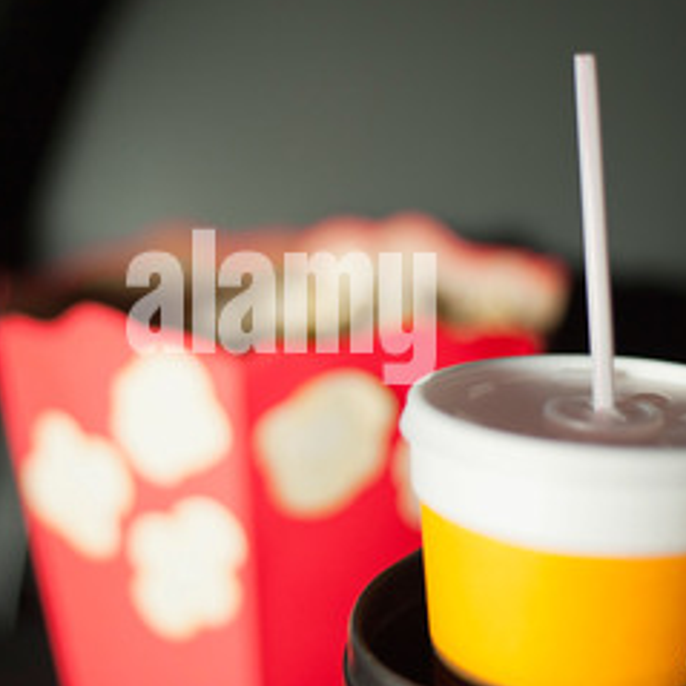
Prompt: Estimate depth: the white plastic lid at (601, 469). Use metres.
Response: 0.359 metres

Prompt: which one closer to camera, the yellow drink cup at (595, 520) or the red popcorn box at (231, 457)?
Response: The yellow drink cup

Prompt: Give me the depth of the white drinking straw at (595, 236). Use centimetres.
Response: 38.8 centimetres

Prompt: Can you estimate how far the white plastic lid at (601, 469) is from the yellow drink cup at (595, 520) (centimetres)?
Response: 1.3 centimetres

